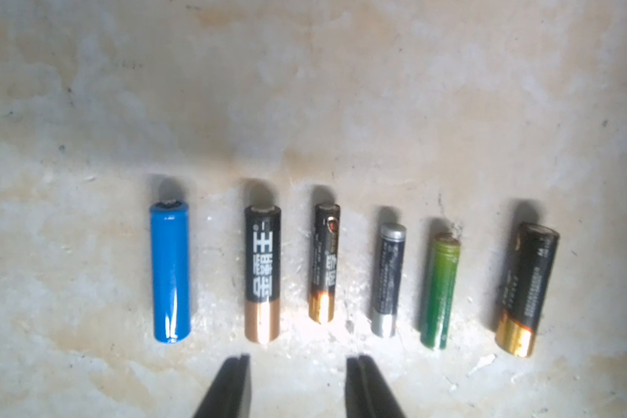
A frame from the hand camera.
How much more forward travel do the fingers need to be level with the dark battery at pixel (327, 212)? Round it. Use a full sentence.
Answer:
Looking down the gripper's axis, the fingertips are behind the dark battery at pixel (327, 212) by 2 in.
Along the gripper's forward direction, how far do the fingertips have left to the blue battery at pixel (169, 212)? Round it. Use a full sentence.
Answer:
The axial distance from the jaws to the blue battery at pixel (169, 212) is 2 in.
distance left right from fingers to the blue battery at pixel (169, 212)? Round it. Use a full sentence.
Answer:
For the fingers to line up with the blue battery at pixel (169, 212), the hand should shift 2 in to the left.
